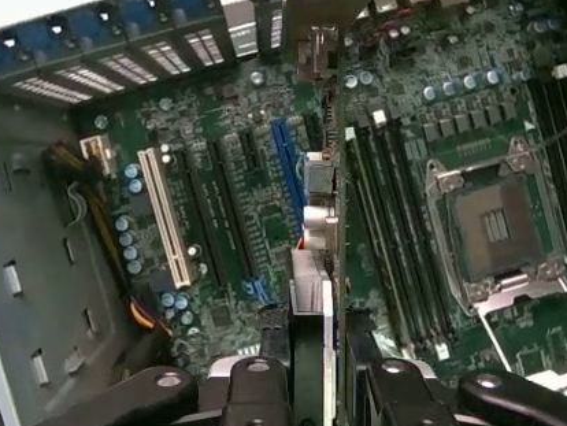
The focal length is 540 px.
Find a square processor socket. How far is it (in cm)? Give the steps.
Position in the image: (496, 230)
Endpoints: (483, 186), (505, 271)
Apparent size = sqrt((505 - 483)^2 + (271 - 186)^2) = 88 px
Physical size: about 5.6 cm
Distance from the camera = focal length * physical size / apparent size = 540 * 5.6 / 88 = 34.4 cm
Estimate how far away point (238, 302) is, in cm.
33.9
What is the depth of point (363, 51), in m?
0.340
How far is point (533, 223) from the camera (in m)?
0.343
